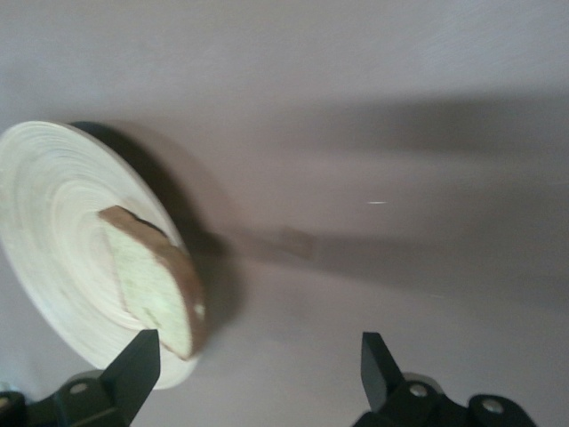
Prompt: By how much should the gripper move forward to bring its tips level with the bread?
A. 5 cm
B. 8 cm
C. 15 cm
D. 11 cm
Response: D

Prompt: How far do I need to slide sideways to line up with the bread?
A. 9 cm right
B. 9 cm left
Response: B

